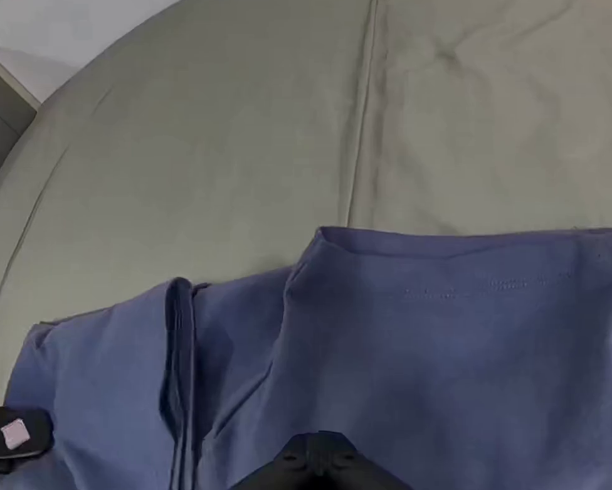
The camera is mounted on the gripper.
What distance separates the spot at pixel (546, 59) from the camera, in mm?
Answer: 224 millimeters
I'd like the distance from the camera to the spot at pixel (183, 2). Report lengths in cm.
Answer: 80.6 centimeters
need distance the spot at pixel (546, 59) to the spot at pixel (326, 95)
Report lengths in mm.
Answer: 188 millimeters
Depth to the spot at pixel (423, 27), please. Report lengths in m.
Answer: 0.297 meters
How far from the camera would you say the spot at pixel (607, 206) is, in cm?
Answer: 15.1 centimeters
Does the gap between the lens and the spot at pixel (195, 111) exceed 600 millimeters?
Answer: No
